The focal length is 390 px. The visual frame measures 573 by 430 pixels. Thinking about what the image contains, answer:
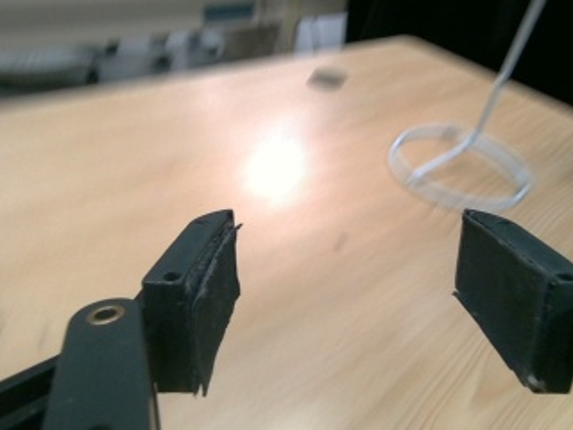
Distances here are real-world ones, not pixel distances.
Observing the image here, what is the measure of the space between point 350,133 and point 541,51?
75.9 cm

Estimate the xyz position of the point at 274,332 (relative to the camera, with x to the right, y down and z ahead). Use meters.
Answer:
(-0.007, 0.071, 0.237)

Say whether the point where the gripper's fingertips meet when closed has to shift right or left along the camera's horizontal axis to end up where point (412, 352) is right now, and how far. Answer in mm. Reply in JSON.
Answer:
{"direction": "right", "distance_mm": 61}

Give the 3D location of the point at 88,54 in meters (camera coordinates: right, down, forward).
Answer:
(-0.869, -0.706, 1.748)

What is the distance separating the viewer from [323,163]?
37.4 cm

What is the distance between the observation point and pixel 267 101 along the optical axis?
18.29 inches

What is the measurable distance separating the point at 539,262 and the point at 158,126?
0.392 meters

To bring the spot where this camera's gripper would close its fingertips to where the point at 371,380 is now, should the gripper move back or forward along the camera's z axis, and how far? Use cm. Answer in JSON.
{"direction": "forward", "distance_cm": 10.4}

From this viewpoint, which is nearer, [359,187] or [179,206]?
[179,206]

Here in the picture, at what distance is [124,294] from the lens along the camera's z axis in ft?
0.820

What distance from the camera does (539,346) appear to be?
0.069 metres

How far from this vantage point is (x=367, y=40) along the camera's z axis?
1431mm

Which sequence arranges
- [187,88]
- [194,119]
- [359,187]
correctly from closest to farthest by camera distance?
[359,187] < [194,119] < [187,88]

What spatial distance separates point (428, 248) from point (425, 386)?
11.3 centimetres

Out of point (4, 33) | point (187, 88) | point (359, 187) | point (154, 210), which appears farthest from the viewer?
point (4, 33)

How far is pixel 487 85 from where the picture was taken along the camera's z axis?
55.7 cm

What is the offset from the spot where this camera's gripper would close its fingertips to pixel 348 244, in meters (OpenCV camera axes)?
(0.032, 0.015, 0.183)

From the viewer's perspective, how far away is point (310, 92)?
1.616 feet

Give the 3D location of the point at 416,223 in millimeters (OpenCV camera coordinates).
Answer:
(108, 7, 319)

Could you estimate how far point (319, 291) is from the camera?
26.2 centimetres

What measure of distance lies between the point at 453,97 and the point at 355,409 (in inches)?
17.58

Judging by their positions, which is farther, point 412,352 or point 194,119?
point 194,119

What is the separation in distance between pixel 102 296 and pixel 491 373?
241 mm

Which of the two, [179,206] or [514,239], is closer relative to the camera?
[514,239]

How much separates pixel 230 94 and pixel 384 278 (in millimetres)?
309

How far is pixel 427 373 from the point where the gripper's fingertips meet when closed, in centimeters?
15.3

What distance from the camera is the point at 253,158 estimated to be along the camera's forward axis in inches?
14.69
